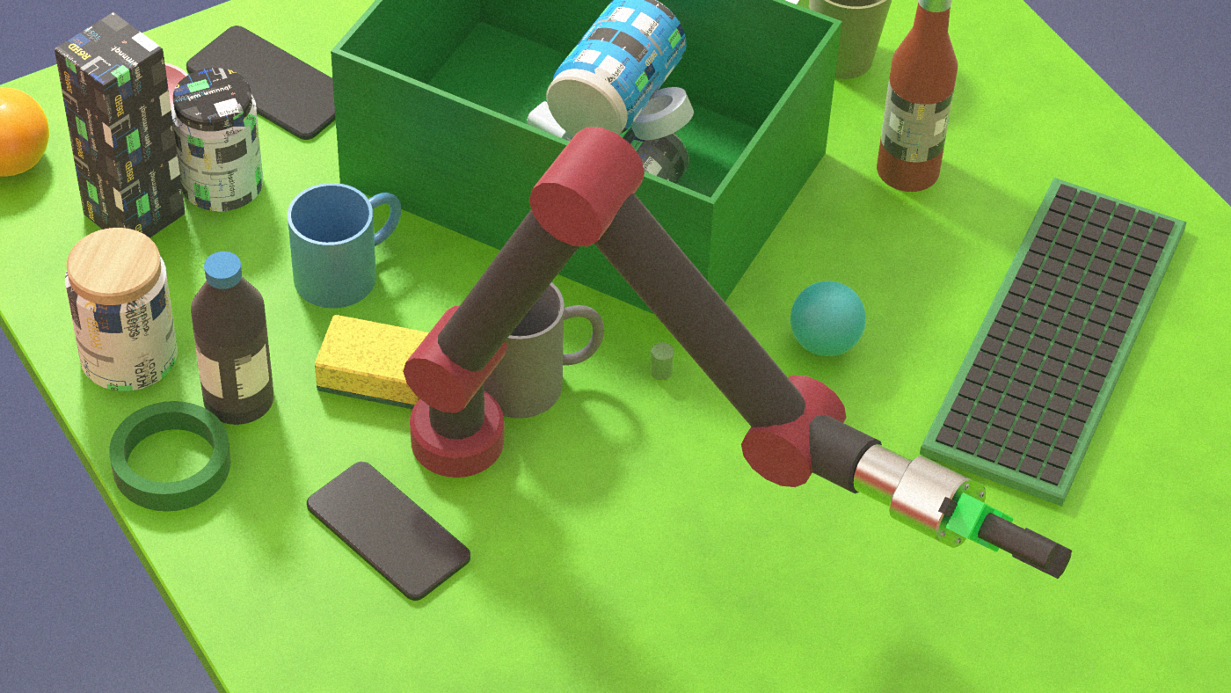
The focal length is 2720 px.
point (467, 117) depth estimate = 2.4 m
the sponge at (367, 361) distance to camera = 2.4 m
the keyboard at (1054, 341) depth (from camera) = 2.4 m
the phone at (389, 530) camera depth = 2.3 m
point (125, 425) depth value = 2.3 m
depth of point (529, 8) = 2.6 m
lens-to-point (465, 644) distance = 2.2 m
